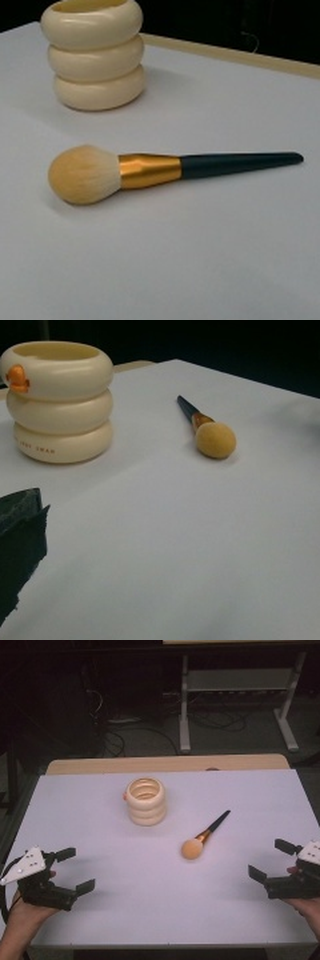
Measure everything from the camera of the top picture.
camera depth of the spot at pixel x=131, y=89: 37.5 centimeters
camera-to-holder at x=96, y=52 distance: 33.7 centimeters
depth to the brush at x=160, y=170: 26.7 centimeters
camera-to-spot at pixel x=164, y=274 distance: 20.9 centimeters
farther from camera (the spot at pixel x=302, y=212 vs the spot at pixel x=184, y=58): the spot at pixel x=184, y=58
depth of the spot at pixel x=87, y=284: 20.4 centimeters
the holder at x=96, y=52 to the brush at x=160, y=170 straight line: 14.5 centimeters
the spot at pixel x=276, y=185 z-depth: 27.0 centimeters
